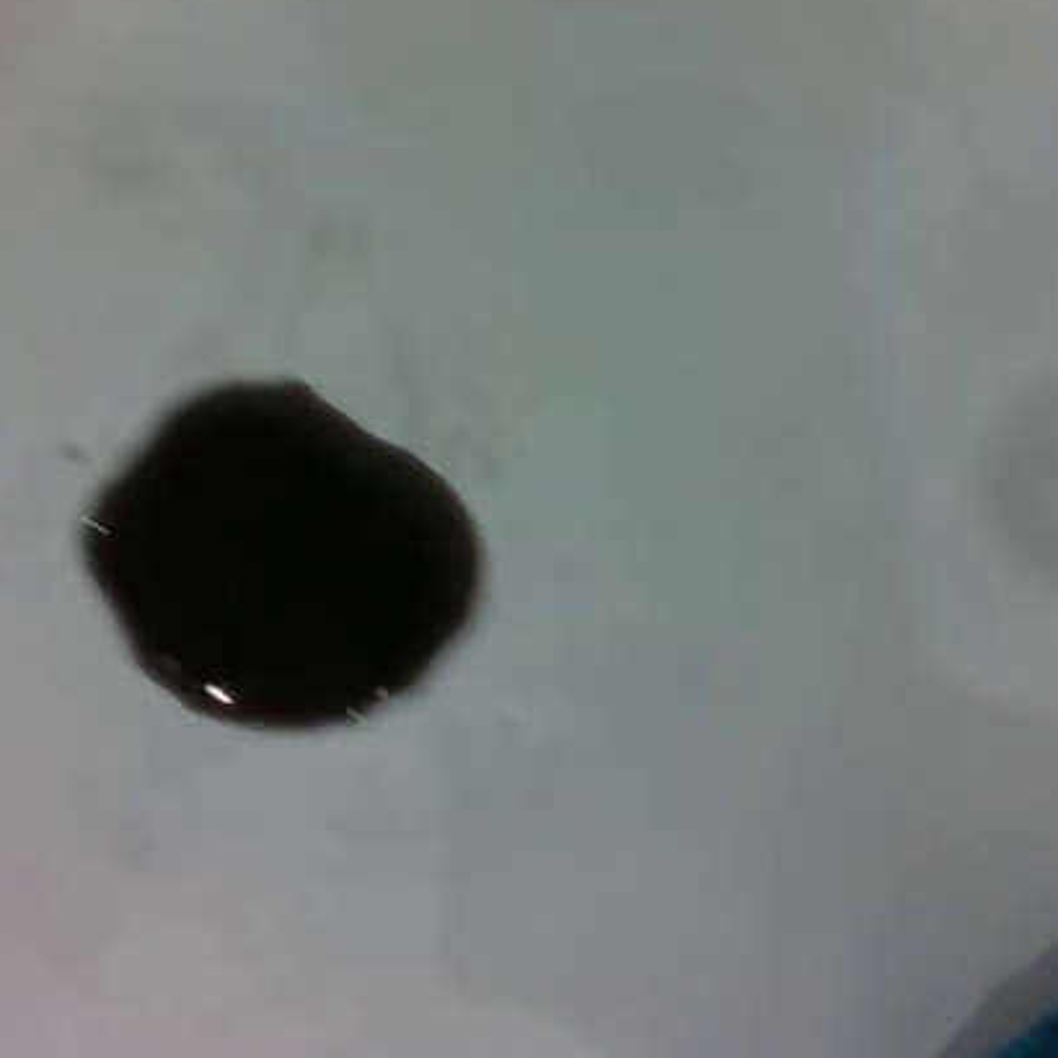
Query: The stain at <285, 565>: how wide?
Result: 47 millimetres
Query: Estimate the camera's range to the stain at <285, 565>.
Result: 201 millimetres
